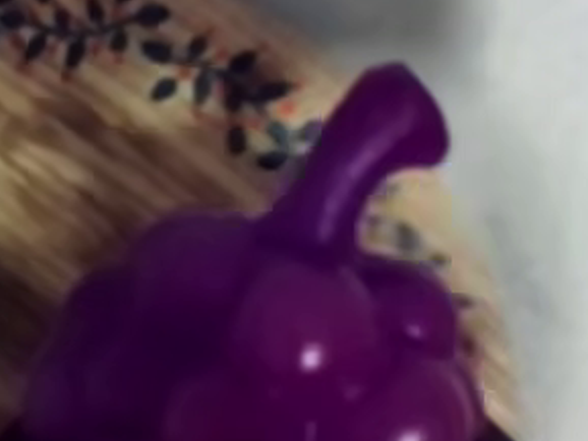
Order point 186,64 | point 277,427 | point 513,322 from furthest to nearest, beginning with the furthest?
1. point 513,322
2. point 186,64
3. point 277,427

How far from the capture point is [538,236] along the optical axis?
0.699ft

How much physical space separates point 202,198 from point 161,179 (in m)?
0.011

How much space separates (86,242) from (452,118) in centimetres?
10.2

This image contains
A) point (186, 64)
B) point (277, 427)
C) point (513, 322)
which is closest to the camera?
point (277, 427)

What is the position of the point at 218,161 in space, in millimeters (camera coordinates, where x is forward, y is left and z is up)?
(197, 19, 15)

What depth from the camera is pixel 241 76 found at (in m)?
0.194

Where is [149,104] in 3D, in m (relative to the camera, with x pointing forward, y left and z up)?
(0.195, 0.036, 0.029)

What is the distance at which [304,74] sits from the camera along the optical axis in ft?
0.638

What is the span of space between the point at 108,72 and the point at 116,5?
0.017m

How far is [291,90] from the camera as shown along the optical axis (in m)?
0.195

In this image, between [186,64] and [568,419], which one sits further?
[568,419]

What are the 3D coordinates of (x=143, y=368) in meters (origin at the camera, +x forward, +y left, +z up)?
(0.094, 0.018, -0.018)

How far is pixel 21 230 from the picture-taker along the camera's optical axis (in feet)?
0.656

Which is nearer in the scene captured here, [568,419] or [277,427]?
[277,427]

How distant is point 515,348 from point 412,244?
0.047m

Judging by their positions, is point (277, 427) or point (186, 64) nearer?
point (277, 427)

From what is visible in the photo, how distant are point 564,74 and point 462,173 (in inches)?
1.64

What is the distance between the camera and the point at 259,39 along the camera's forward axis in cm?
19.3

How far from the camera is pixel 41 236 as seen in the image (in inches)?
7.89

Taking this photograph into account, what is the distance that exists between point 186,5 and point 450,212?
0.085m

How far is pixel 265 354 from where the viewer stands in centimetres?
9.1

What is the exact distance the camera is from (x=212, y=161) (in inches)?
7.77
